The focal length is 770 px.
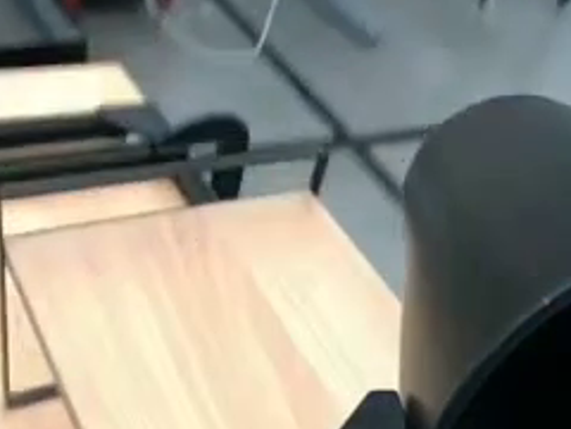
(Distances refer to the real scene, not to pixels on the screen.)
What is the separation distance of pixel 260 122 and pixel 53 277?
1.949m

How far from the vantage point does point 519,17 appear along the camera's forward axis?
342.1 centimetres

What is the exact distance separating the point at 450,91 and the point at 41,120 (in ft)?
7.202

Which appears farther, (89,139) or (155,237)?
(89,139)

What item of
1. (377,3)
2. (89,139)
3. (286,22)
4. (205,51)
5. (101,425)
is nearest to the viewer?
(101,425)

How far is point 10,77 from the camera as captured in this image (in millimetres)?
786

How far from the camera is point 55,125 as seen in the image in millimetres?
726

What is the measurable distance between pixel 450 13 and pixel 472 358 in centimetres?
339.5

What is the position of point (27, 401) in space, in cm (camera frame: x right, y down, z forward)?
(-17.2, 12.5, 51.2)

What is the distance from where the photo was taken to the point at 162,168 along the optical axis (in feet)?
2.367

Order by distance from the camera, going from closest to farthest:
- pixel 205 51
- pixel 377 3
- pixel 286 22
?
pixel 205 51
pixel 286 22
pixel 377 3

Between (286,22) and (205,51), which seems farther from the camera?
(286,22)

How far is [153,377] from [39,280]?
0.276 ft

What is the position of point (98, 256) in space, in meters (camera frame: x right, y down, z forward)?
(-0.101, 0.024, 0.425)

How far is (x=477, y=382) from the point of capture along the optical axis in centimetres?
8.0

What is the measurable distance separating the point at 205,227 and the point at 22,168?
0.277m

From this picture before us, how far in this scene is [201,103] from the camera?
2.343 meters

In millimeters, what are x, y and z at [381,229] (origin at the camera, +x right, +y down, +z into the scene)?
(258, 45, 2044)

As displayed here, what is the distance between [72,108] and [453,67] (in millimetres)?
2316

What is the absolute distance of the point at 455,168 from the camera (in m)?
0.148

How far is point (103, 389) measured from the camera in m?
0.358

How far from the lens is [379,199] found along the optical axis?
2.149 m

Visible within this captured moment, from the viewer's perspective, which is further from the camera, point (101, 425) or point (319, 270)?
point (319, 270)
